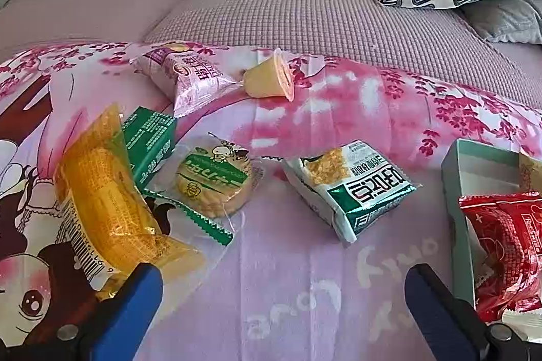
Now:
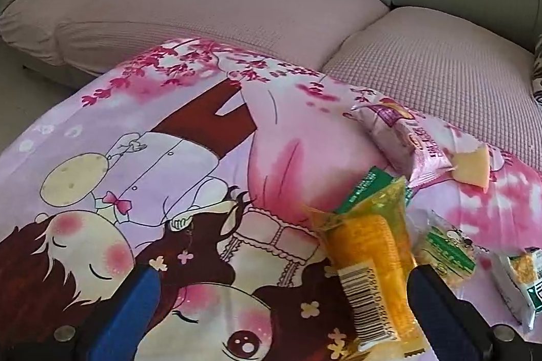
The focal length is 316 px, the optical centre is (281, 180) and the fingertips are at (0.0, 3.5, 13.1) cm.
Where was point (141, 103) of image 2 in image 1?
out of view
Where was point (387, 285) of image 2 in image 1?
[86, 211]
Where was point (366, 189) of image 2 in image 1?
[124, 130]
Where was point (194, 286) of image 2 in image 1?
[3, 261]
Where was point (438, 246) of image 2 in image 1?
[197, 166]
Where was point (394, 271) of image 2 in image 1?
[94, 196]
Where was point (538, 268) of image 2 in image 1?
[354, 163]
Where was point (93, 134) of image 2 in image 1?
out of view
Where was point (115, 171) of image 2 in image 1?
out of view
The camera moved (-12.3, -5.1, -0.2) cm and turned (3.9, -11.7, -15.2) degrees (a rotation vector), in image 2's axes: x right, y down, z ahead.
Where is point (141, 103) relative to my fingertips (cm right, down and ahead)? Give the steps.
Match in image 1: out of view, so can't triangulate
Estimated depth ~ 30.0 cm
Right of the camera ~ -14.6 cm
Down from the camera ~ -8.0 cm
From the fingertips = (right, down, depth) - fingertips = (-14.6, -8.0, 30.0) - (0.0, 3.5, 13.1) = (-14.6, -11.5, 16.9) cm
Would the fingertips close on that exact spot? no
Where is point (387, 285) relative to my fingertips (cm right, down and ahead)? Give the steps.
Match in image 1: (86, 211)
Lens distortion: too large to triangulate
Estimated depth ~ 15.0 cm
Right of the camera ~ 5.5 cm
Down from the camera ~ 5.4 cm
From the fingertips = (right, down, depth) - fingertips = (5.5, 5.4, 15.0) - (0.0, 3.5, 13.1) = (5.5, 1.9, 1.9) cm
Would the fingertips close on that exact spot? no
